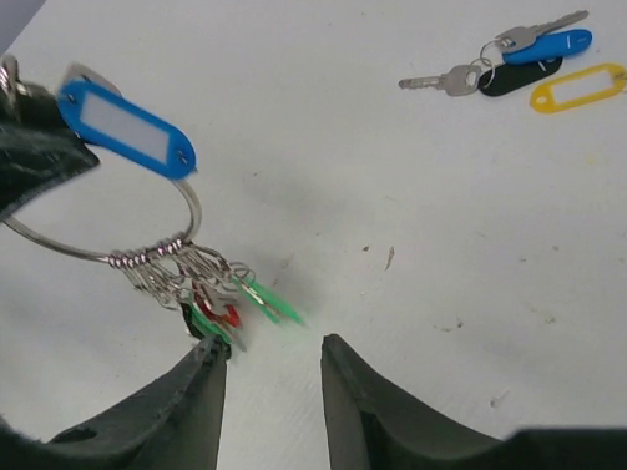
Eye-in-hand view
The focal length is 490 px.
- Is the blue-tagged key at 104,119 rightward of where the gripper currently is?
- no
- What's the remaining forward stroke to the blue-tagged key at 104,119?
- 5.5 centimeters
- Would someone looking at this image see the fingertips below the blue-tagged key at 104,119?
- yes
